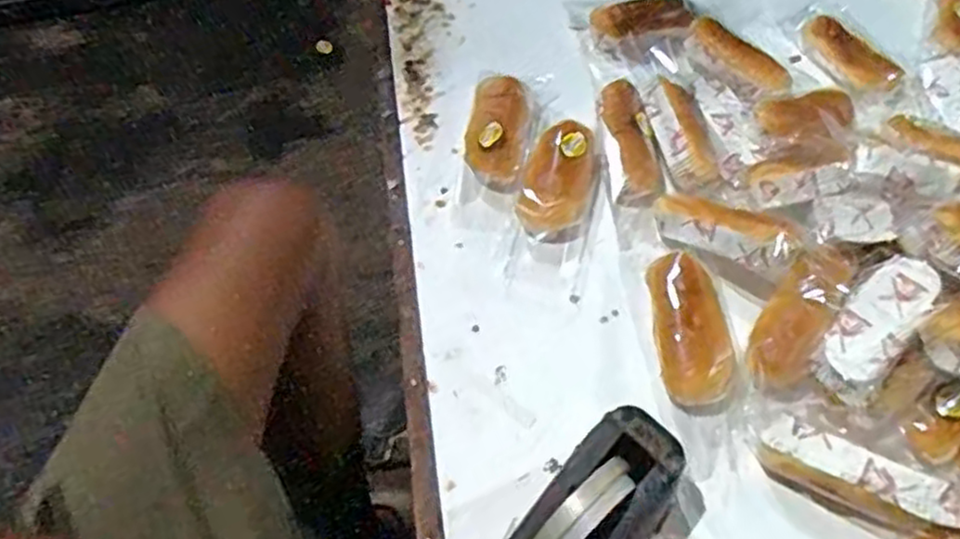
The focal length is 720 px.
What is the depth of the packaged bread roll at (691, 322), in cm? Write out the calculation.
Edges: (675, 251), (707, 412)
Actual span ≈ 15.5 cm
Span in the image = √((707 − 675)² + (412 − 251)²) = 164 px
Distance from the camera = focal length × actual span ÷ span in the image = 720 × 15.5 ÷ 164 = 68.0 cm
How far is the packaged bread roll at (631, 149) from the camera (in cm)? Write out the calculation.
Edges: (617, 79), (644, 204)
Actual span ≈ 14.1 cm
Span in the image = √((644 − 617)² + (204 − 79)²) = 128 px
Distance from the camera = focal length × actual span ÷ span in the image = 720 × 14.1 ÷ 128 = 79.3 cm
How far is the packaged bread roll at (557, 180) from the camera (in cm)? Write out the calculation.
Edges: (573, 120), (545, 240)
Actual span ≈ 13.3 cm
Span in the image = √((573 − 545)² + (240 − 120)²) = 123 px
Distance from the camera = focal length × actual span ÷ span in the image = 720 × 13.3 ÷ 123 = 77.9 cm
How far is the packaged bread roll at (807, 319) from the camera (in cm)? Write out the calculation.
Edges: (834, 247), (762, 390)
Actual span ≈ 14.4 cm
Span in the image = √((834 − 762)² + (390 − 247)²) = 160 px
Distance from the camera = focal length × actual span ÷ span in the image = 720 × 14.4 ÷ 160 = 64.8 cm
